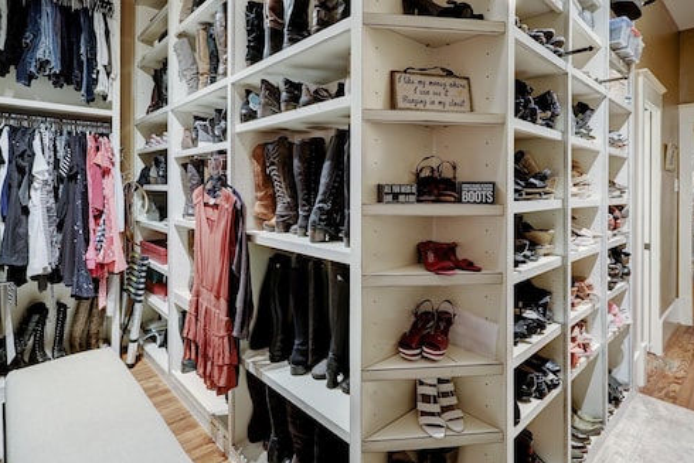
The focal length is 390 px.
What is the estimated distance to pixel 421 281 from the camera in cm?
122

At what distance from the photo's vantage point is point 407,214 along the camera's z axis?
1197mm

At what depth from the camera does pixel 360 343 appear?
1.23 m

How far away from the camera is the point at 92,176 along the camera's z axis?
2411mm

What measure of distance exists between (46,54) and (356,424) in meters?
2.80

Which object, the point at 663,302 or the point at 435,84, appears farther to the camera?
the point at 663,302

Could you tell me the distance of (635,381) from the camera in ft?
9.23

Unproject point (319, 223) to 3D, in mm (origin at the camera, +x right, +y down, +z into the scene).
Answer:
(-108, -35, 1429)

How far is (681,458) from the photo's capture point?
2174mm

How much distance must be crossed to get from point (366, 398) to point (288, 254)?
0.79 m

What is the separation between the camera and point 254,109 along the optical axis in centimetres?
169

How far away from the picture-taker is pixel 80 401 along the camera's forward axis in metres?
1.42

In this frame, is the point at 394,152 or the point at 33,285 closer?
the point at 394,152

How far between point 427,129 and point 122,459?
4.78ft

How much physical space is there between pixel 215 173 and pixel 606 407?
2.43 meters

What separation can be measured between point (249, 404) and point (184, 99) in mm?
1747

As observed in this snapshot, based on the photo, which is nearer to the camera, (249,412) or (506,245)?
(506,245)

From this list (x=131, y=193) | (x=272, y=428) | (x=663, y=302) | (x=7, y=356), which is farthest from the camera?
(x=663, y=302)

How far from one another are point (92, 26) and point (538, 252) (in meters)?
3.08

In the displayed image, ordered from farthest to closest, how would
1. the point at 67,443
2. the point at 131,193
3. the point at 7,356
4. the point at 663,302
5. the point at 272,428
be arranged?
1. the point at 663,302
2. the point at 131,193
3. the point at 7,356
4. the point at 272,428
5. the point at 67,443

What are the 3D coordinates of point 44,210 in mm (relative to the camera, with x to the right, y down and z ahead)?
(-1874, -134, 2239)

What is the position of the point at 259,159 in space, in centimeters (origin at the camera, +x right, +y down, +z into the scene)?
(-40, -33, 173)

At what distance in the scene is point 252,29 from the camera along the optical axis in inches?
65.9
